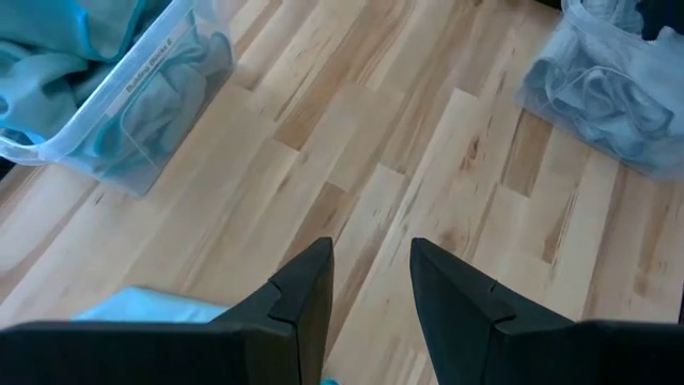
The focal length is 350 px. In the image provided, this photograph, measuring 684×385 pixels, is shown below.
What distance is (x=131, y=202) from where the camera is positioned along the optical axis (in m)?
0.381

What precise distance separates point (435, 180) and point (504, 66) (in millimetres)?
202

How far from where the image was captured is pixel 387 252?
37.7 cm

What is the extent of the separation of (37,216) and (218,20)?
0.944 ft

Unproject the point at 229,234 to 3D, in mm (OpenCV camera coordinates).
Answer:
(-125, 43, 375)

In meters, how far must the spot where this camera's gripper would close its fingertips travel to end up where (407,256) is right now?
0.278

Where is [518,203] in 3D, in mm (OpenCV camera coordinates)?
(204, 10, 404)

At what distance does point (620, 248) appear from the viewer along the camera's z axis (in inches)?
15.40

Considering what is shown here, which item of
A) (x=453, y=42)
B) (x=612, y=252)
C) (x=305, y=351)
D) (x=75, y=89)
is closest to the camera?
(x=305, y=351)

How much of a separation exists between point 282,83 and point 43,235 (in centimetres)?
31.4

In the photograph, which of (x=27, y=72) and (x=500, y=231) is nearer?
(x=27, y=72)

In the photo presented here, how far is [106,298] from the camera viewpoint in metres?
0.345

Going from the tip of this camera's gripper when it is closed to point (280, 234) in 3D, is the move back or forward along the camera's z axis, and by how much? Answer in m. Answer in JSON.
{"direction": "forward", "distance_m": 0.268}

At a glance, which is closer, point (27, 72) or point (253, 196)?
point (27, 72)

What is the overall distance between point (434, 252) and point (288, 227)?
1.002 ft

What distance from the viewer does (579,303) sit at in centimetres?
36.9

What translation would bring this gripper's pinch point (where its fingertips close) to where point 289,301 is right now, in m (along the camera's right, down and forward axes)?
(-0.020, 0.001, -0.045)

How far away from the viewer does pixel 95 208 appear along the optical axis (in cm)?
37.7

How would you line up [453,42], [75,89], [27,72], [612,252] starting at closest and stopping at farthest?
[27,72] → [75,89] → [612,252] → [453,42]

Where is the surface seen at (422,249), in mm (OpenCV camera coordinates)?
(22, 15, 96)

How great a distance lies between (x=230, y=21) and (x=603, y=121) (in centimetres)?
48.6

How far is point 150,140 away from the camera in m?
0.353

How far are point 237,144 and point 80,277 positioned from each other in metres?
0.213

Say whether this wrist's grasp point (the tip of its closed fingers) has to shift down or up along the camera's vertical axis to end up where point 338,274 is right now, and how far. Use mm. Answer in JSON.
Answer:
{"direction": "down", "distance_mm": 64}

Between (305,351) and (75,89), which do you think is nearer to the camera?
(305,351)

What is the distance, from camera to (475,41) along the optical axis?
0.480 meters

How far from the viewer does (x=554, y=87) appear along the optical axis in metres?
0.404
